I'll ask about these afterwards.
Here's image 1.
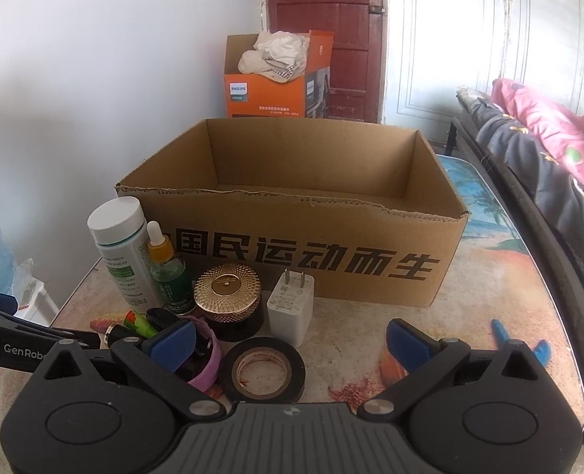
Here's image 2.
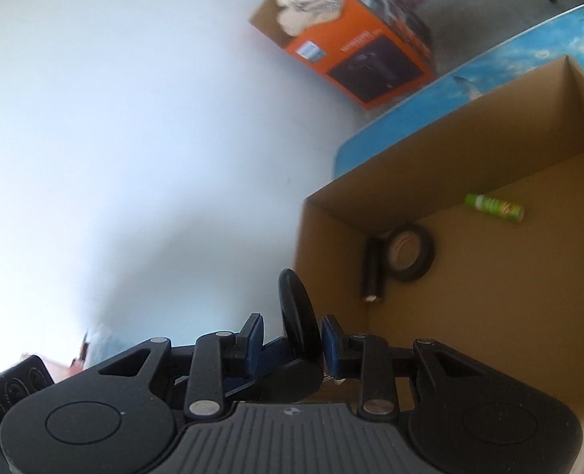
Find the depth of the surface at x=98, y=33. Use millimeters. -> Along the camera's viewing axis, the surface at x=98, y=33 is 732 mm out.
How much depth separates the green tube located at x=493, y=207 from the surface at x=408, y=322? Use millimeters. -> The additional distance from the camera to the surface at x=408, y=322, beyond the green tube located at x=493, y=207, is 52 mm.
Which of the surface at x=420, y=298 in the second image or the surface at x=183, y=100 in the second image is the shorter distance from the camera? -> Looking at the surface at x=420, y=298 in the second image and the surface at x=183, y=100 in the second image, the camera sits closer to the surface at x=420, y=298 in the second image.
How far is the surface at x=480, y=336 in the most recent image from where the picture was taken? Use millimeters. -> The surface at x=480, y=336 in the most recent image appears at a camera distance of 214 mm.
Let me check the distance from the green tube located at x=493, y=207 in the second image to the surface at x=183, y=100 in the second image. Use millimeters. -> The segment joining the green tube located at x=493, y=207 in the second image and the surface at x=183, y=100 in the second image has a length of 972 mm.
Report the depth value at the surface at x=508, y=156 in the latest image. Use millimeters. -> The camera is separated from the surface at x=508, y=156 in the latest image by 197 mm.
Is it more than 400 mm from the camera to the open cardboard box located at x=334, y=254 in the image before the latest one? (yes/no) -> no
